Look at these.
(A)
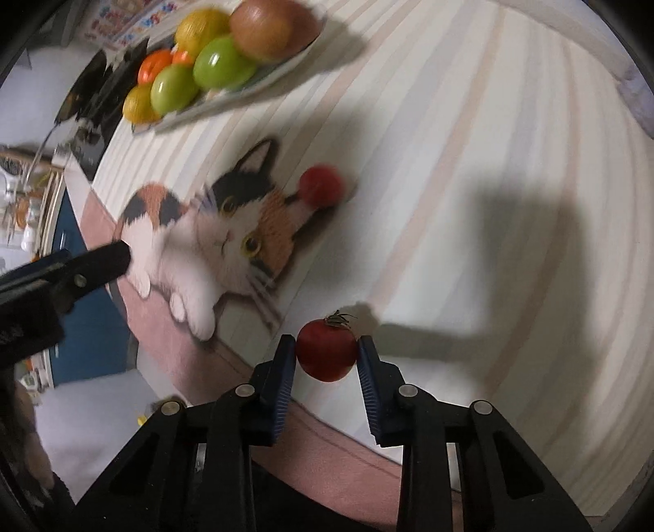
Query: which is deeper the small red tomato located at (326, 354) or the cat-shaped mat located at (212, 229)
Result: The cat-shaped mat
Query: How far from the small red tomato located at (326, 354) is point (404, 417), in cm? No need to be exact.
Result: 5 cm
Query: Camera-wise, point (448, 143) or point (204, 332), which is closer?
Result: Point (448, 143)
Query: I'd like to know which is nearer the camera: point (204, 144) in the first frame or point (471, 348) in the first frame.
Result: Point (471, 348) in the first frame
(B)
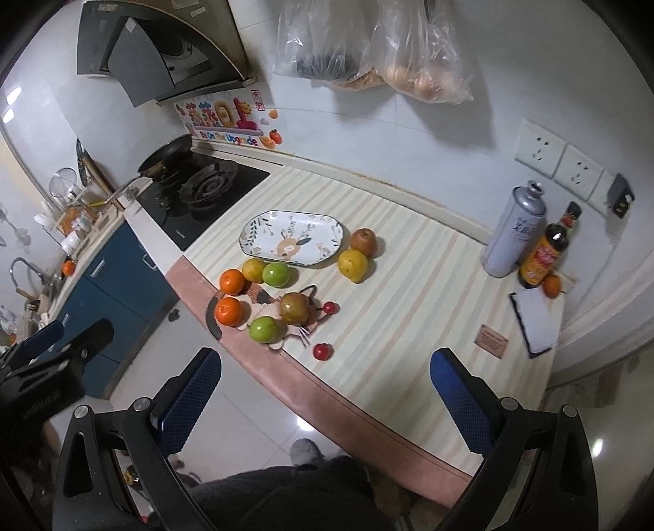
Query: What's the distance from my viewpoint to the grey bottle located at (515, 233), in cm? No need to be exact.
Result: 37 cm
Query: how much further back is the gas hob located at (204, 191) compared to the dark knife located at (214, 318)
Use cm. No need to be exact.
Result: 26 cm
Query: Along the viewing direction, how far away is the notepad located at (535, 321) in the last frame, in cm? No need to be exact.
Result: 40 cm
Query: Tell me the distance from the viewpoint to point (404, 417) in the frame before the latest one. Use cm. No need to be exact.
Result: 7 cm
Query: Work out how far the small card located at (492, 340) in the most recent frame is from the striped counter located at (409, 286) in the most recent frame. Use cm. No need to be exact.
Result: 22 cm
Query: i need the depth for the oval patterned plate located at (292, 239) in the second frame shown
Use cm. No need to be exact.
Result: 63 cm
